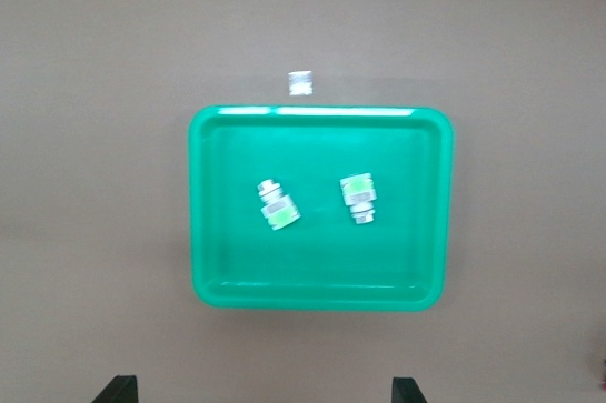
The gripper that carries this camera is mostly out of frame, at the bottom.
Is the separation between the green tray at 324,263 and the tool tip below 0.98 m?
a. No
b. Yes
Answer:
b
